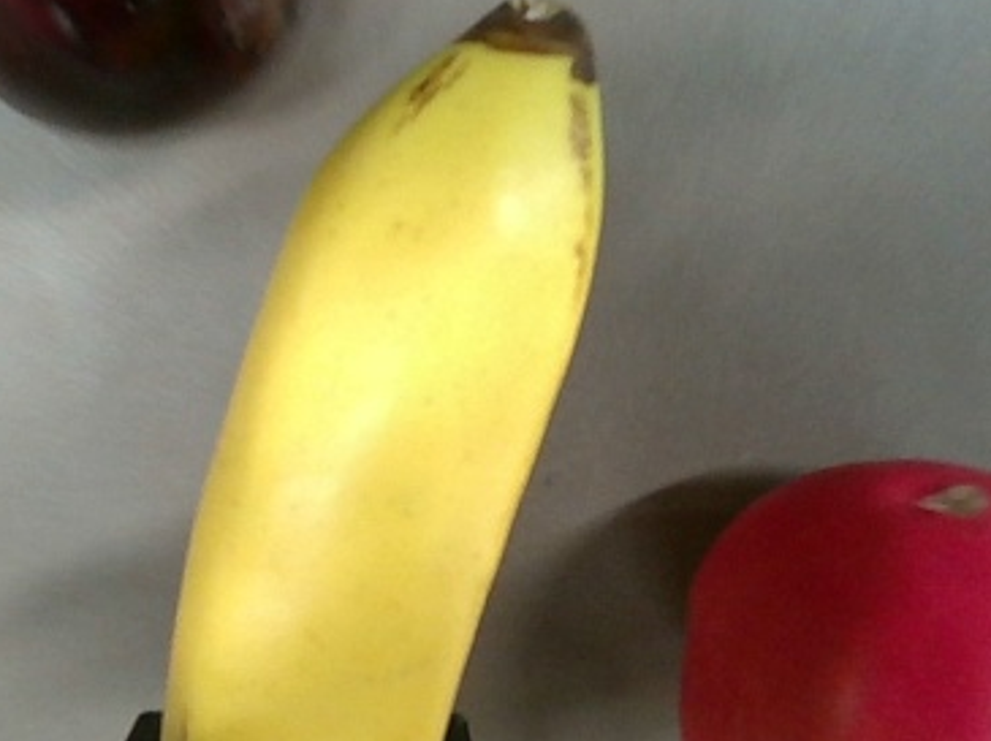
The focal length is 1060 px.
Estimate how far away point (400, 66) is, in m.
0.17
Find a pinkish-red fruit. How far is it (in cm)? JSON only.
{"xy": [957, 677], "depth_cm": 12.7}
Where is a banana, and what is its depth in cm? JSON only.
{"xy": [430, 278], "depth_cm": 10.8}
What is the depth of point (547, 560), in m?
0.19
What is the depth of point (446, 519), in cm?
11.4
